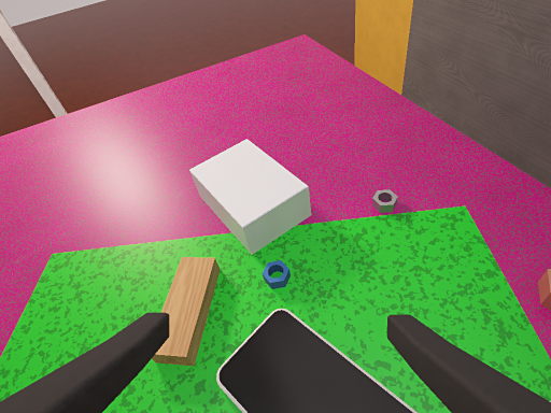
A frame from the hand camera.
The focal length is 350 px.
> Find the distance between the box at pixel (252, 194) and the block at pixel (188, 310). (in m)
0.108 meters.
> Depth of the nut at pixel (273, 269) from the viewer, in m?
0.292 meters.
> Find which of point (279, 120) and the box at pixel (252, 194) lies farther from the camera.
Point (279, 120).
> From the camera's point of view, which is nearer: point (278, 66) or point (281, 371)?
Point (281, 371).
> For this image, determine the depth of the block at pixel (188, 310). (in m)
0.263 meters.
> Under 0.24 meters from the camera, point (363, 98)? Return a boolean.
False
> What's the depth to point (379, 265), in m?
0.286 meters.
> Estimate the distance between the camera and point (224, 346). (in m)
0.258 meters.
